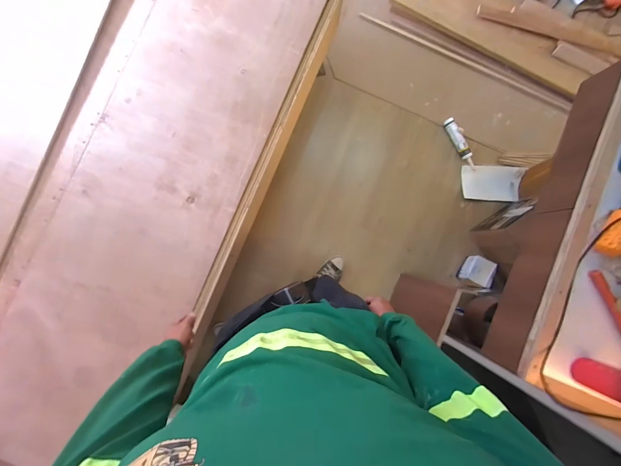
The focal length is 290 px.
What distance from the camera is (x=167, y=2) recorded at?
41.34 inches

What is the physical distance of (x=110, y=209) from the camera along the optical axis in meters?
1.021

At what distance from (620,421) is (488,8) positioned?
1706mm

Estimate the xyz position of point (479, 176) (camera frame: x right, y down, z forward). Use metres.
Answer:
(0.824, -0.274, 1.430)

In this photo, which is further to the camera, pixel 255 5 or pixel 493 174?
pixel 493 174

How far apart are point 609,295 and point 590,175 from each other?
281 mm

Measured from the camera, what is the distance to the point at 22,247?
1021 mm

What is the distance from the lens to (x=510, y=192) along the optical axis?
1.393 meters

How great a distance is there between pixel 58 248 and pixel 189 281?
480 millimetres

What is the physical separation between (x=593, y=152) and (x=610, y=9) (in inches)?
52.81

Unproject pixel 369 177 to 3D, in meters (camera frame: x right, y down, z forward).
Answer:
(0.291, -0.272, 1.433)

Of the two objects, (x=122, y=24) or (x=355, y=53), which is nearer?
(x=122, y=24)

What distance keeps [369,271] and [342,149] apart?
2.043 ft

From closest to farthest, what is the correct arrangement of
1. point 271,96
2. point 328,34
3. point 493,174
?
point 271,96
point 328,34
point 493,174

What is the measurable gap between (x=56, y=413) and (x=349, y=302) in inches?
38.12

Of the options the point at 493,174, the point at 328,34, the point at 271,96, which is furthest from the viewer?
the point at 493,174

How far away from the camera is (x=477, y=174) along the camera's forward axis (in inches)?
56.21

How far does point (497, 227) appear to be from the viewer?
1.222 metres

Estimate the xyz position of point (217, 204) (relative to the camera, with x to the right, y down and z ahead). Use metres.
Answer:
(-0.322, -0.098, 1.014)

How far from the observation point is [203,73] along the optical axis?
1.037 meters

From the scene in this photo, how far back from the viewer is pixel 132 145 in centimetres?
102.7

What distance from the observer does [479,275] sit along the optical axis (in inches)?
53.45

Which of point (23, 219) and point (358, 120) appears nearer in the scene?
point (23, 219)
